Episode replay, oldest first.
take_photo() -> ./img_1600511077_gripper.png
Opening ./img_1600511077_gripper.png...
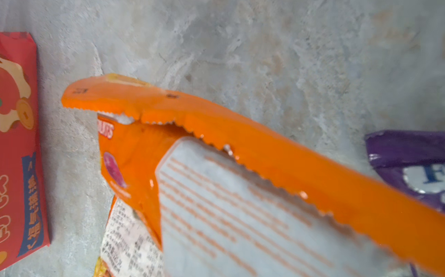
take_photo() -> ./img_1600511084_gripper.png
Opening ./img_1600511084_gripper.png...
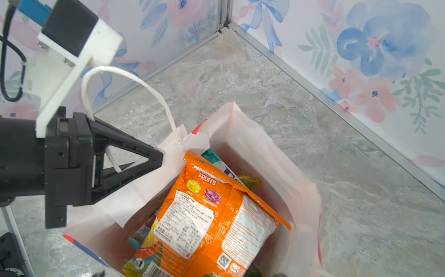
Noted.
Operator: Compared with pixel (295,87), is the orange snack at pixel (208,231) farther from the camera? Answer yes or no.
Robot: no
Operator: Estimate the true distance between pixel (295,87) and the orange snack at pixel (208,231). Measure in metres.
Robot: 0.477
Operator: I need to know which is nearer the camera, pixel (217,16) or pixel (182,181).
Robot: pixel (182,181)
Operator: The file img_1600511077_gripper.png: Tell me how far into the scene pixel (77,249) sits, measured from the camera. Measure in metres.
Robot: 0.217
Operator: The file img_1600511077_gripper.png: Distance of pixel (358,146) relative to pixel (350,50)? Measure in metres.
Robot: 0.048
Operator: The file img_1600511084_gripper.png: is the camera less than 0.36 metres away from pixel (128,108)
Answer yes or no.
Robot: no
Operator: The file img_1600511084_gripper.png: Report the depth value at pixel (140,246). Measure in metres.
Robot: 0.247
